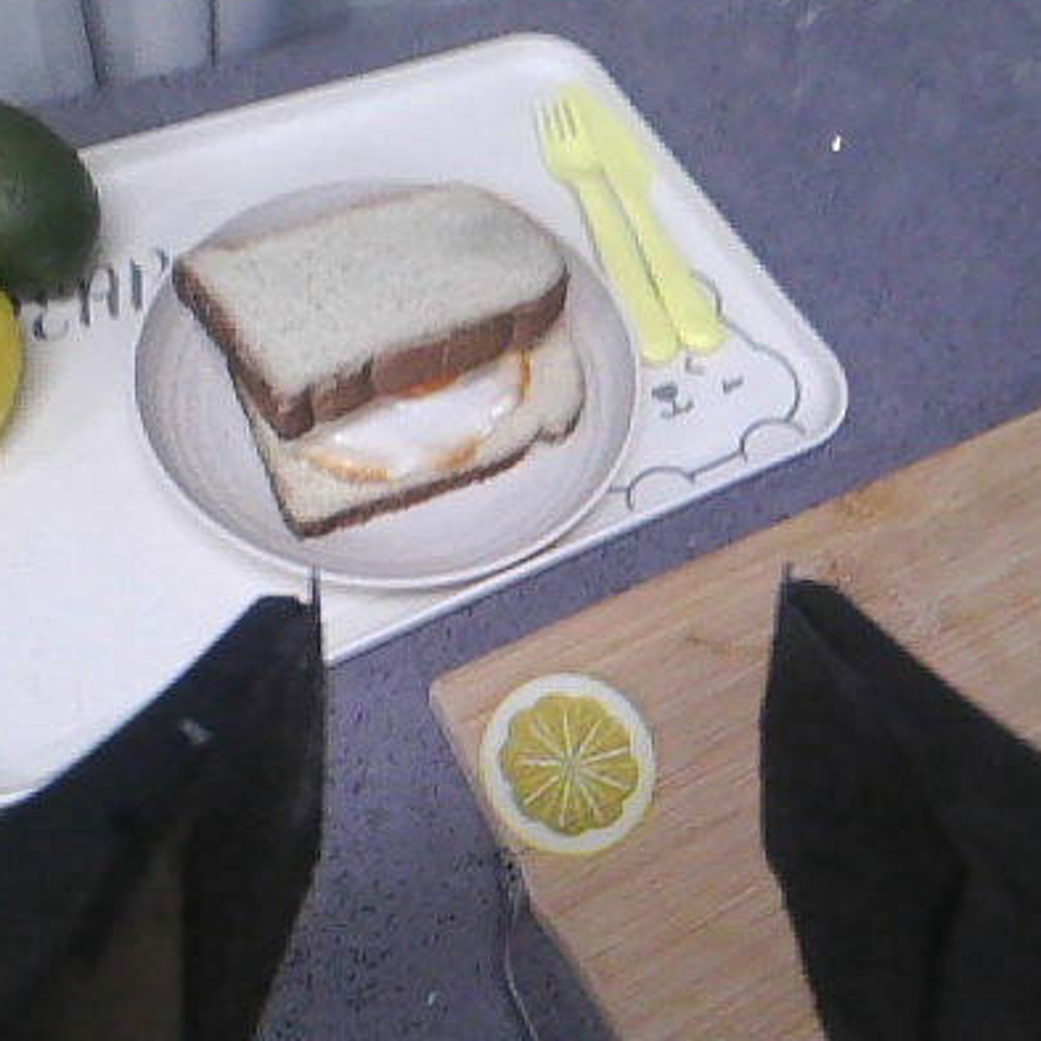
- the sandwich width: 0.13 m.
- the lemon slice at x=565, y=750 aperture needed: 0.06 m.
